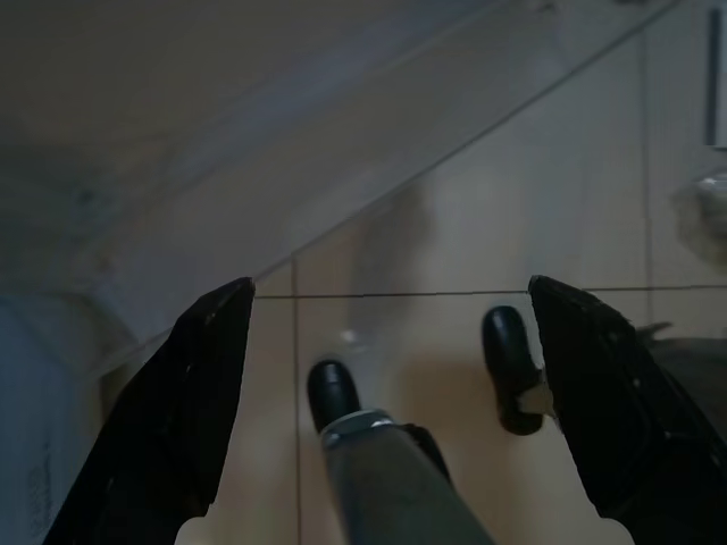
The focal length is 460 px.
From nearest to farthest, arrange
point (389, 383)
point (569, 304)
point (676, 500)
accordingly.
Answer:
point (676, 500)
point (569, 304)
point (389, 383)

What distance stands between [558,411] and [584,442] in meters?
0.012

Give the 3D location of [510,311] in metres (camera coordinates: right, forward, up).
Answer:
(0.215, 0.663, -0.056)

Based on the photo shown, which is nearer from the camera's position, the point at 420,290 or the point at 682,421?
the point at 682,421

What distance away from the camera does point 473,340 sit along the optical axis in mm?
658

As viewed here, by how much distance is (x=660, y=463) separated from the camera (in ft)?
0.221

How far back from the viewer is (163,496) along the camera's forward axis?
0.231 ft

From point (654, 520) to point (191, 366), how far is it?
79mm

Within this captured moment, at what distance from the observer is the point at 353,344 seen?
635mm

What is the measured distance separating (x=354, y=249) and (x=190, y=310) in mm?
551

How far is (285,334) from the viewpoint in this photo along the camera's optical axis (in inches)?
24.36

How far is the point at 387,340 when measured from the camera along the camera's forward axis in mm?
642

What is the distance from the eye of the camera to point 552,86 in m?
0.712

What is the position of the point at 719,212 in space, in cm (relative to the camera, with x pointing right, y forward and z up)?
(56.9, 71.2, 9.8)

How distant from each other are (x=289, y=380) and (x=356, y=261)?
0.189m

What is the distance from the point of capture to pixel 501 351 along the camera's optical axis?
2.121ft

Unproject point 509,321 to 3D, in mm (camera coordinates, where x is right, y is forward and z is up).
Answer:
(210, 656, -70)

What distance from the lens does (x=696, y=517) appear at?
0.063 m

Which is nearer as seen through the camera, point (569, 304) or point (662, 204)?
point (569, 304)

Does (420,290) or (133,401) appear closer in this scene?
(133,401)

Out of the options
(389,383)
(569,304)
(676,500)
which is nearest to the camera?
(676,500)

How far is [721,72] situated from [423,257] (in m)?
0.592
